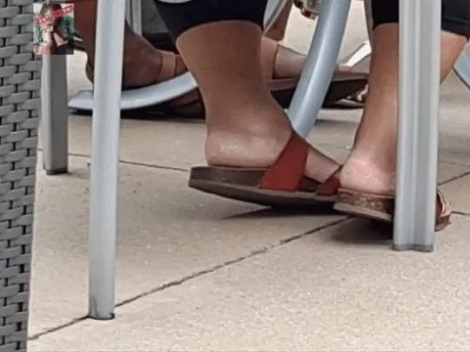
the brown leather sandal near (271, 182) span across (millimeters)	102
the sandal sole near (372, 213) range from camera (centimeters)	229.3
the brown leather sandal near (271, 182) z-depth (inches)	94.2
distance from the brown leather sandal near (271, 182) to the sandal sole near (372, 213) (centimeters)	17.1
